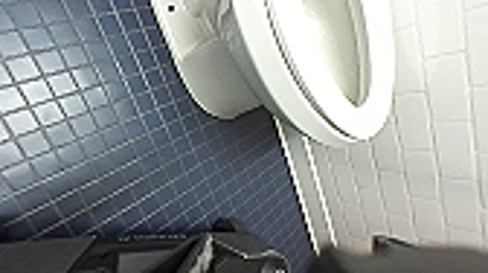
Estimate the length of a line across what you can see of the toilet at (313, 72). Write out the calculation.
Real span ≈ 55.3 cm
Edges: (178, 72), (393, 72)
Span in pixels = 393 − 178 = 215 px
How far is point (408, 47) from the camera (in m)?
0.595
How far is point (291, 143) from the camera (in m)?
1.015
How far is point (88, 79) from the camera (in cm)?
63.2
